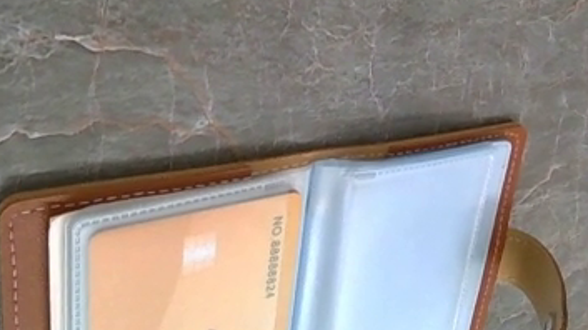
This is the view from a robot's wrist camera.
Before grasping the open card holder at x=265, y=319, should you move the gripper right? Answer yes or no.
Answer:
no
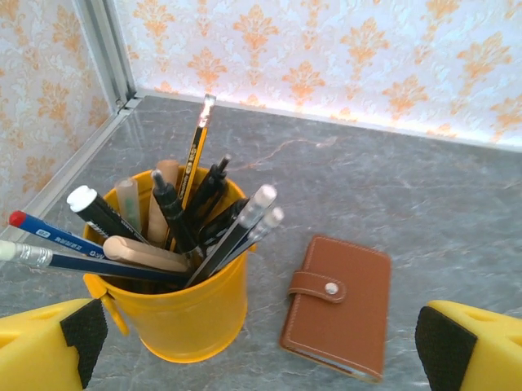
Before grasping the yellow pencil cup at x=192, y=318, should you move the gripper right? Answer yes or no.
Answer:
no
